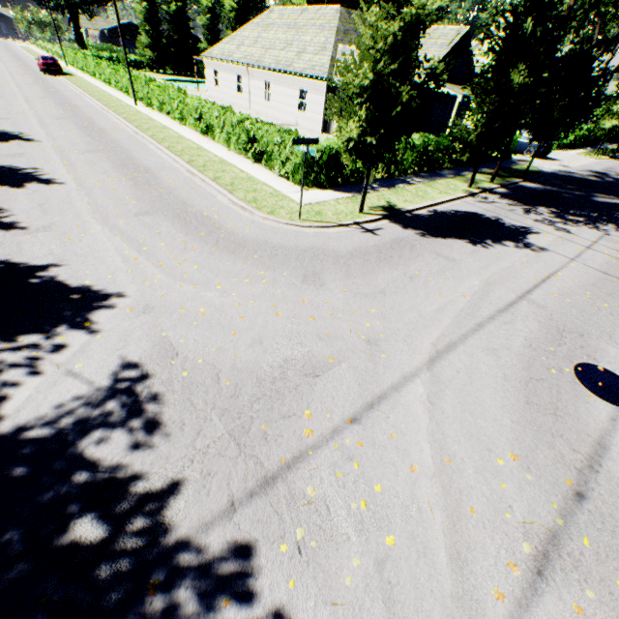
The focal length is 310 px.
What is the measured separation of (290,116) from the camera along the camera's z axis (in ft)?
84.5

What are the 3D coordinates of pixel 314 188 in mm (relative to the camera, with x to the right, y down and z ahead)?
(230, -5246, 13375)

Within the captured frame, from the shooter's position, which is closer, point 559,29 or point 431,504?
point 431,504

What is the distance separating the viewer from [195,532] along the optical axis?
3.59m

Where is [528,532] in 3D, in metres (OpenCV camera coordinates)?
(2.78, 2.83, 3.93)

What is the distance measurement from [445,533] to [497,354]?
3909 mm

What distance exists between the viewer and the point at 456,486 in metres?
4.29

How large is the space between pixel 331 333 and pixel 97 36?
363 feet

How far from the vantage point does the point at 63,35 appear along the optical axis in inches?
3120

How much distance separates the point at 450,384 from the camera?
18.7ft

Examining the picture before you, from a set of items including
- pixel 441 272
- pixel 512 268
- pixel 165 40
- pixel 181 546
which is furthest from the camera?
pixel 165 40

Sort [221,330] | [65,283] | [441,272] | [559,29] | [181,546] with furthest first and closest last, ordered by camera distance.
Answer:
1. [559,29]
2. [441,272]
3. [65,283]
4. [221,330]
5. [181,546]

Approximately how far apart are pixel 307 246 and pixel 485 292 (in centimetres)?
511

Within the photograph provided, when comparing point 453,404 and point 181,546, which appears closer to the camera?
point 181,546

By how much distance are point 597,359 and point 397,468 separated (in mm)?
5613

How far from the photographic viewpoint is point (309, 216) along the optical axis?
430 inches

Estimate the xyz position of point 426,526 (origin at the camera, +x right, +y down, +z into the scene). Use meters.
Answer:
(1.46, 2.71, 3.87)

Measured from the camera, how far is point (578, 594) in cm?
350

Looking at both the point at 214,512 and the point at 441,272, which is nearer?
the point at 214,512

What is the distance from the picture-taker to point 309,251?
905 centimetres

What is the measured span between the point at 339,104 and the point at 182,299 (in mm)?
7152

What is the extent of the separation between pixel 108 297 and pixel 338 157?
34.7 ft

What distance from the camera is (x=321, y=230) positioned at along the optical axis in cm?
1027
